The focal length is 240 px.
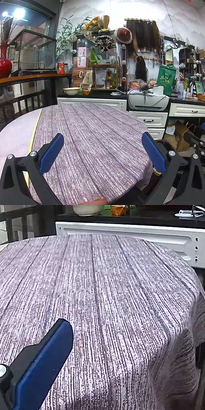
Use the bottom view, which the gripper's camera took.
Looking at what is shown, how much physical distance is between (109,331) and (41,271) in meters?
0.308

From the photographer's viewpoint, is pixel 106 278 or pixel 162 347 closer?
pixel 162 347

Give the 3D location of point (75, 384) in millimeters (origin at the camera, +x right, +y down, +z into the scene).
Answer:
(-33, 83, 251)

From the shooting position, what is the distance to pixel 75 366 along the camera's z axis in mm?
275

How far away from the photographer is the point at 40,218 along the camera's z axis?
1764 millimetres

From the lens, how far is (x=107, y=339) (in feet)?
1.030

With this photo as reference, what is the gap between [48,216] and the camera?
1.708 m

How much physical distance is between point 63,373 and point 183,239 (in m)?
0.725

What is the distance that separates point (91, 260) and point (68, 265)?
2.31 inches

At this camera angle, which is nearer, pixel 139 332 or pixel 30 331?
pixel 139 332

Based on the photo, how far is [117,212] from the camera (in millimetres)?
989

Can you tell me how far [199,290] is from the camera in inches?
15.85

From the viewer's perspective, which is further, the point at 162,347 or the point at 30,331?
the point at 30,331

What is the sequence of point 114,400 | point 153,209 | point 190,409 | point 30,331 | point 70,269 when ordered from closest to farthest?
1. point 114,400
2. point 30,331
3. point 190,409
4. point 70,269
5. point 153,209

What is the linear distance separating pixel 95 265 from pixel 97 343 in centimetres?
29.2

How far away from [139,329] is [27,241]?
0.701 metres

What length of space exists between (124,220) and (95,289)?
23.96 inches

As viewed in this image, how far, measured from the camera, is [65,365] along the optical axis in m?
0.279

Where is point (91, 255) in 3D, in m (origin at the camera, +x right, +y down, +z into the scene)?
(-0.031, -0.135, 0.635)

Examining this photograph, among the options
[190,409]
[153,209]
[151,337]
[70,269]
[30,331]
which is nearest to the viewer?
[151,337]

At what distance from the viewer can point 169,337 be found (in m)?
0.299

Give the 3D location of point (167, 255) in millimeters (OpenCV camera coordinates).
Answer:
(160, -129, 570)

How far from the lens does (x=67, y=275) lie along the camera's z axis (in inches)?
20.72
